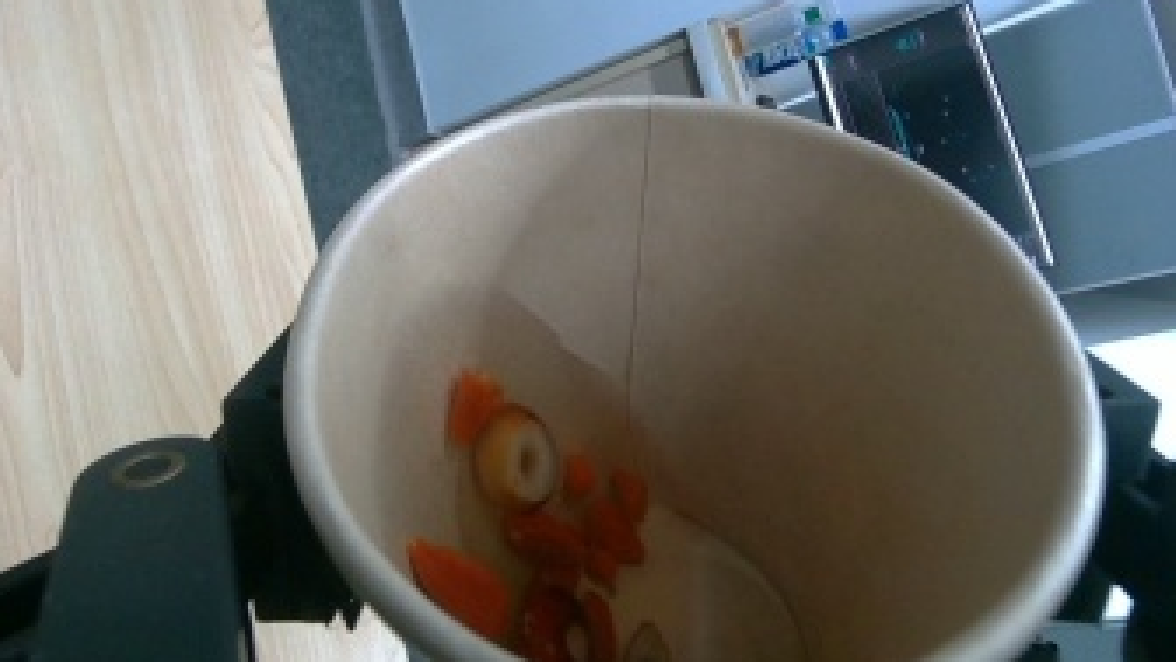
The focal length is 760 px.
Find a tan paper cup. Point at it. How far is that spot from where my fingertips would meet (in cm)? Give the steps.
Where the fingertips would meet: at (645, 307), depth: about 11.2 cm
Tan paper cup: at (771, 323), depth: about 11.1 cm
Forward = object depth - fingertip depth = 11.1 - 11.2 = -0.1 cm
Right of the fingertips: about 1.8 cm
Down from the fingertips: about 0.2 cm
Straight-line distance = sqrt(forward^2 + right^2 + down^2) = sqrt((-0.1)^2 + 1.8^2 + 0.2^2) = 1.8 cm
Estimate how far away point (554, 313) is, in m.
0.12
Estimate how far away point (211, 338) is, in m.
0.39
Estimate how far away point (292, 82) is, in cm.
140.9
